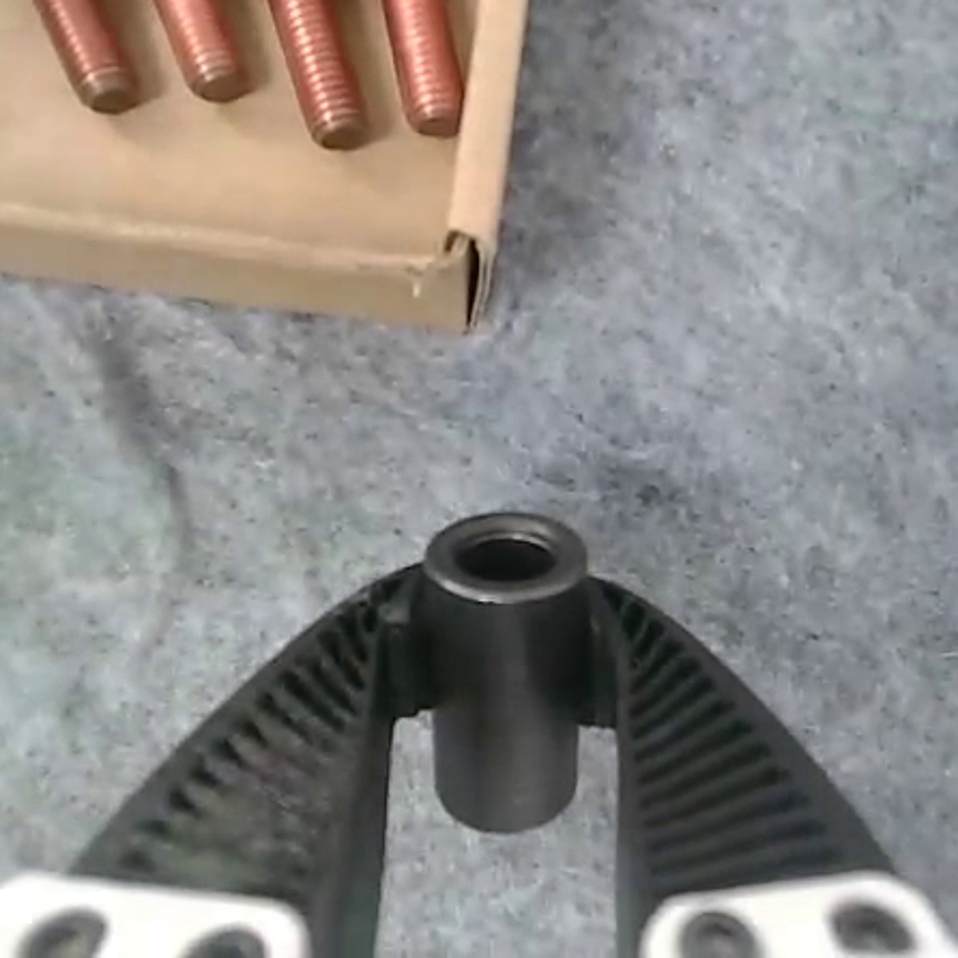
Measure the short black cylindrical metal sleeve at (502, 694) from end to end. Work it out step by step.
Physical size ~ 4.1 cm
Edge pixels: (502, 514), (502, 832)
Apparent size = 832 - 514 = 318 px
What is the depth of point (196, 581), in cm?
14.8
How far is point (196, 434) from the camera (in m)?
0.153
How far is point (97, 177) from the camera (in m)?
0.161
